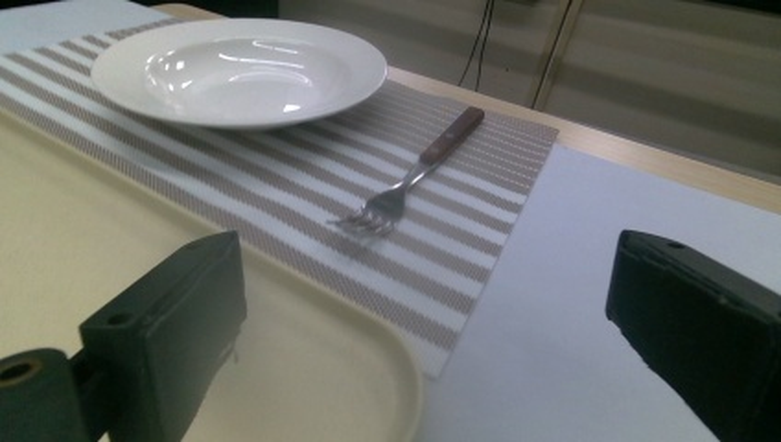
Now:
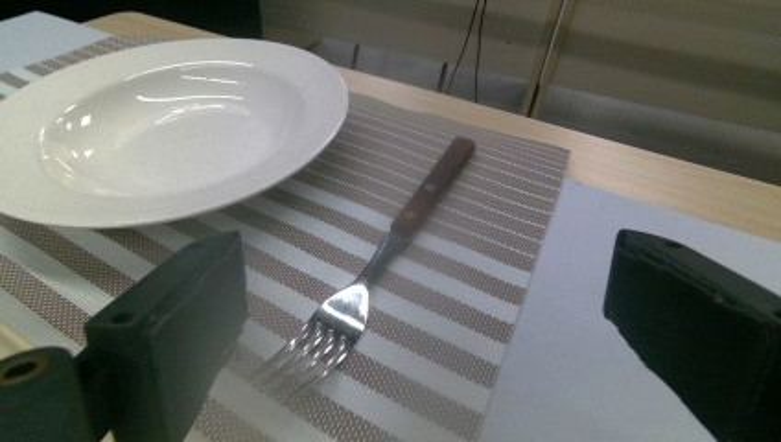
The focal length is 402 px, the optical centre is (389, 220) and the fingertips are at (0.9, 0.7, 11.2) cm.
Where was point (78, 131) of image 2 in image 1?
[173, 72]
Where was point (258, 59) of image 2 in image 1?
[315, 39]
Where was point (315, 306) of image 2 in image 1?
[364, 201]
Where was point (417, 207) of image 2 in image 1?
[439, 146]
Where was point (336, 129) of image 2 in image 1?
[379, 84]
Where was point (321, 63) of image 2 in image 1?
[364, 44]
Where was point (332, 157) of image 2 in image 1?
[367, 113]
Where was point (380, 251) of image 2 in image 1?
[411, 173]
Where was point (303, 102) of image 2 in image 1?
[349, 69]
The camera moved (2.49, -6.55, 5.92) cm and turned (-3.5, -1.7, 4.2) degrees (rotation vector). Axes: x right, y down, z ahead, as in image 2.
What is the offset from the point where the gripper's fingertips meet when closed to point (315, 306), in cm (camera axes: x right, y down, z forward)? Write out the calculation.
Match in image 1: (364, 201)
Lens distortion: small
Without the rotation = (364, 201) rotated by (3.5, 1.7, -4.2) degrees = (374, 178)
Parallax in y = 178 - 306 = -128 px
Pixels from centre = 178 - 220 = -42 px
Depth = (focal length × move down - pixels from centre × move ahead) / parallax = (402 × (-6.55) - (-42) × 5.92) / (-128) = (-2633.1 - (-248.64)) / (-128) = -2384.46 / (-128) = 18.6 cm
Right of the camera = (x - centre x) × depth / focal length = (315 - 389) × 18.6 / 402 = -3.4 cm
Down from the camera = (y - centre y) × depth / focal length = (306 - 220) × 18.6 / 402 = 4.0 cm
Offset = (right, down, depth) - fingertips = (-3.4, 4.0, 18.6) - (0.9, 0.7, 11.2) = (-4.3, 3.3, 7.4) cm
Between the fingers? no
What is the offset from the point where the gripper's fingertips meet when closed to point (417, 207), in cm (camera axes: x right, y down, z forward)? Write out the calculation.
Match in image 1: (439, 146)
Lens distortion: small
Without the rotation = (439, 146) rotated by (3.5, 1.7, -4.2) degrees = (445, 116)
Parallax in y = 116 - 207 = -91 px
Pixels from centre = 116 - 220 = -104 px
Depth = (focal length × move down - pixels from centre × move ahead) / parallax = (402 × (-6.55) - (-104) × 5.92) / (-91) = (-2633.1 - (-615.68)) / (-91) = -2017.42 / (-91) = 22.2 cm
Right of the camera = (x - centre x) × depth / focal length = (417 - 389) × 22.2 / 402 = 1.5 cm
Down from the camera = (y - centre y) × depth / focal length = (207 - 220) × 22.2 / 402 = -0.7 cm
Offset = (right, down, depth) - fingertips = (1.5, -0.7, 22.2) - (0.9, 0.7, 11.2) = (0.6, -1.4, 11.0) cm
Between the fingers? no
